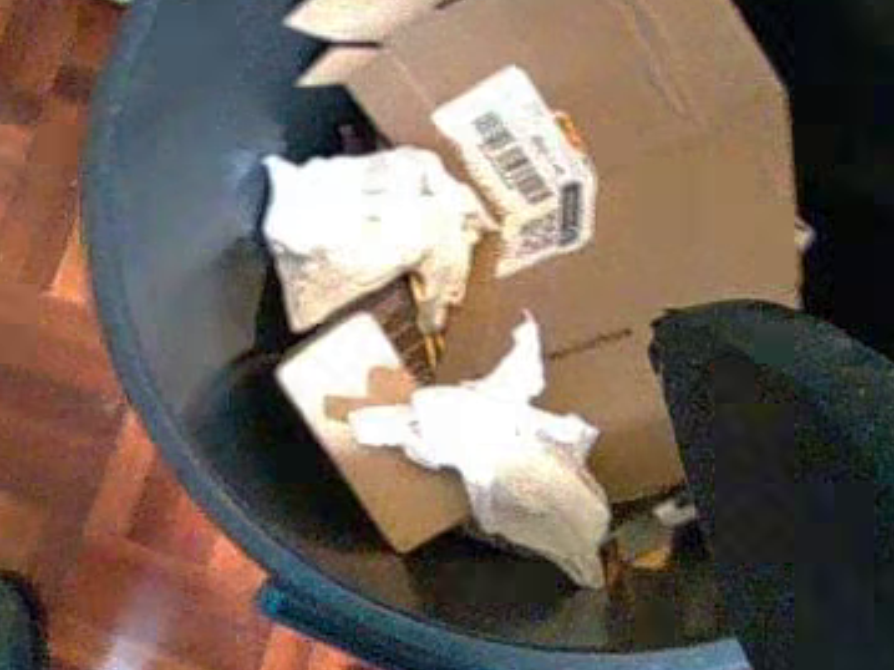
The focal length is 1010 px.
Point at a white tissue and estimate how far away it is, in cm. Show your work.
Pixel: (352, 222)
Endpoints: (267, 240), (476, 240)
Size in pixels = 476 − 267 = 209 px
Real size ≈ 9.6 cm
Distance = focal length × real size ÷ size in pixels = 1010 × 9.6 ÷ 209 = 46.4 cm
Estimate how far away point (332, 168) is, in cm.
46.1
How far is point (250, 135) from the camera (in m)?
0.436
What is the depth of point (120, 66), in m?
0.327
